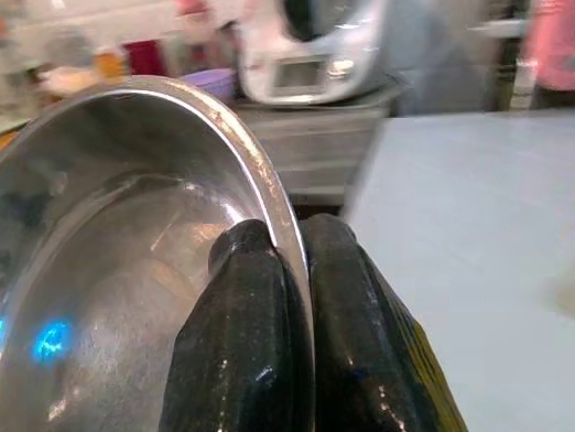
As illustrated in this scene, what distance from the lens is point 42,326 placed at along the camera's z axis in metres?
0.16

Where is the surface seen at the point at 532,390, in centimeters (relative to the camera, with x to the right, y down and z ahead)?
(12.3, 8.8, 22.8)

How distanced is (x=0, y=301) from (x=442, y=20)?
109.4 centimetres

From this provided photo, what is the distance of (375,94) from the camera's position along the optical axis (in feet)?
2.98

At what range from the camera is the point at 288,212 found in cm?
8.4

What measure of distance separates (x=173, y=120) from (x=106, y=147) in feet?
0.13

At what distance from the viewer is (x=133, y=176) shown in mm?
158

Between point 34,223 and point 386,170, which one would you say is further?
point 386,170

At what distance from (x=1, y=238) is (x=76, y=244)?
0.085 feet

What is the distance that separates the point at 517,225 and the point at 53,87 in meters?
1.02

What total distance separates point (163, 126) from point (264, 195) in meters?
0.06

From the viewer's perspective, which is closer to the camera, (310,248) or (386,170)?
(310,248)

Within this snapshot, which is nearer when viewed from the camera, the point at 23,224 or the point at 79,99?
the point at 79,99

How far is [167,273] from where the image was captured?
0.471ft

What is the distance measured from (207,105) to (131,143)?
5.0 centimetres

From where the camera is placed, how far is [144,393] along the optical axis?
0.13 meters

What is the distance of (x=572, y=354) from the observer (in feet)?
0.81

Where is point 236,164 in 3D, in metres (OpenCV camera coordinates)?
(-0.012, -0.012, 0.104)

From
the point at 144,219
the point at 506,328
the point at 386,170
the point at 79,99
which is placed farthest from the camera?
the point at 386,170

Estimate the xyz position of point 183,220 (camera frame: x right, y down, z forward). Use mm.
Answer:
(-34, 2, 146)

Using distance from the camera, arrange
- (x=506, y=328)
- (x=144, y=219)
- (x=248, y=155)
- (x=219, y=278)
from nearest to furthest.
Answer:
1. (x=219, y=278)
2. (x=248, y=155)
3. (x=144, y=219)
4. (x=506, y=328)

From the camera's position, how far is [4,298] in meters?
0.17

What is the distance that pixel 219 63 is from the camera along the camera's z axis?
3.512ft
